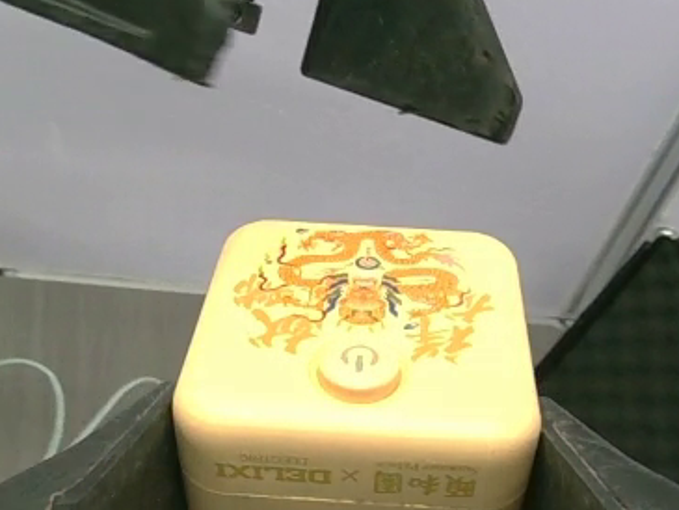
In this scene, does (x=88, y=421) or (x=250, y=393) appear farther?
(x=88, y=421)

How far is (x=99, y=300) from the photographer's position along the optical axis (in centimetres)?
73.6

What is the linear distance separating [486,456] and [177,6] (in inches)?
3.50

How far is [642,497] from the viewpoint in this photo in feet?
0.294

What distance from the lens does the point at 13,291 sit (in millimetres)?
716

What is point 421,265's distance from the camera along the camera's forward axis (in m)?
0.146

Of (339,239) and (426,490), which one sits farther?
(339,239)

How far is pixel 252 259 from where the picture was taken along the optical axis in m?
0.147

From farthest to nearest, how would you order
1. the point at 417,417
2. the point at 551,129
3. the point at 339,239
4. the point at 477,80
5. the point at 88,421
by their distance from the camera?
the point at 551,129, the point at 88,421, the point at 477,80, the point at 339,239, the point at 417,417

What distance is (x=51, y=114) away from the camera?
2.323 ft

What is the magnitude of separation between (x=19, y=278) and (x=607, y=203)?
60.7cm

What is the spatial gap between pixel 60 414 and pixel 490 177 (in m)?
0.472

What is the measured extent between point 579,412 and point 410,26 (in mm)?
526

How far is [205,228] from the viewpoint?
2.650ft

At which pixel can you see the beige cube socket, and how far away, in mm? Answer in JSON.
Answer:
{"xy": [358, 375], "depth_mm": 120}

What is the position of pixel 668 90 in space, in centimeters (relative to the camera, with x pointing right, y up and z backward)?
(33.0, 16.3, -80.4)

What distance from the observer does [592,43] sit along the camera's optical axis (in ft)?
2.486

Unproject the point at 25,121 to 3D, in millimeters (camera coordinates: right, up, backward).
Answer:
(-268, 112, -709)
